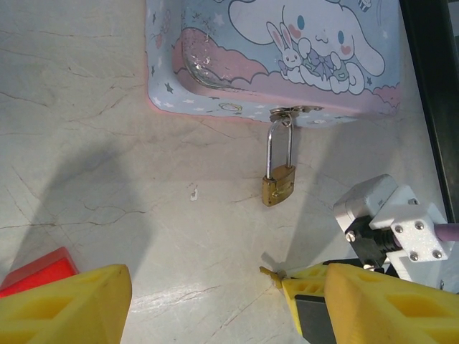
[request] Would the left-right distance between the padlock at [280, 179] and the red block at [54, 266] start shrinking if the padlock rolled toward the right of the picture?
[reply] no
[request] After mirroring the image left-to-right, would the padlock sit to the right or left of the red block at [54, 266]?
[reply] left
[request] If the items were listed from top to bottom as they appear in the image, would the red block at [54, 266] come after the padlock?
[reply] yes
